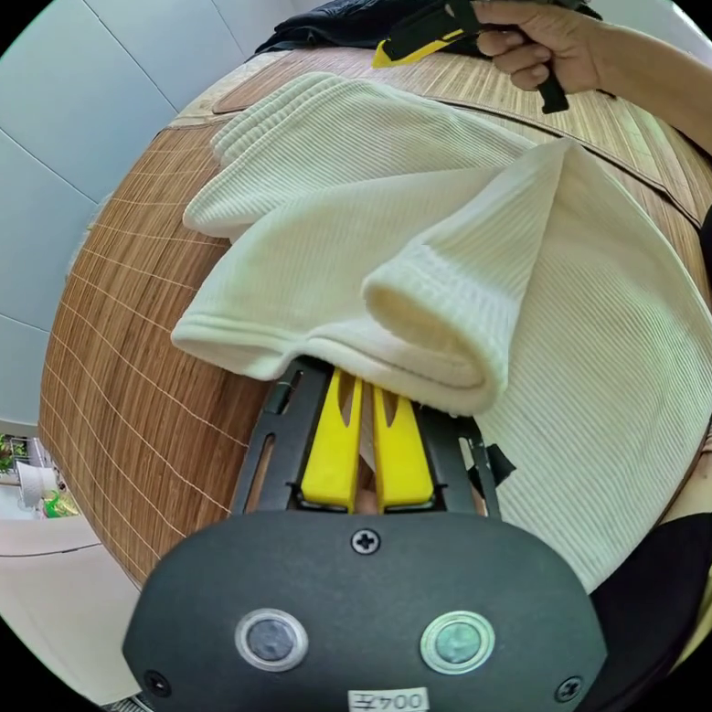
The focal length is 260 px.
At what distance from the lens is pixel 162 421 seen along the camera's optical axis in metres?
0.329

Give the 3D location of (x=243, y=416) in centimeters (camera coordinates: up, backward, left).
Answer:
(-7.6, -30.3, 14.0)

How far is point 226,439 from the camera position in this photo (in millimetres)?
301

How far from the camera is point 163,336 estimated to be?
0.362m

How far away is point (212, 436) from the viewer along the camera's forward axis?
30.6 cm

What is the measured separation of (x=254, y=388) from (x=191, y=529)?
241 mm

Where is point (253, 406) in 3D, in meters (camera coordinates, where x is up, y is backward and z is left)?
(-0.062, -0.302, 0.126)

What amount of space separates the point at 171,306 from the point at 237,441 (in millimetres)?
261

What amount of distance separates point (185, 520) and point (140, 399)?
21.0 centimetres

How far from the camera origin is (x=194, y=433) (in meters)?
0.313

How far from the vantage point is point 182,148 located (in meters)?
0.530

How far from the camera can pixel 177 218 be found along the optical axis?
0.427 meters

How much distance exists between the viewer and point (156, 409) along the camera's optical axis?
0.336 meters

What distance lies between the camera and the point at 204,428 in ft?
1.020

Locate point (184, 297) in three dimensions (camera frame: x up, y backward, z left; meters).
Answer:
(0.093, -0.368, 0.286)
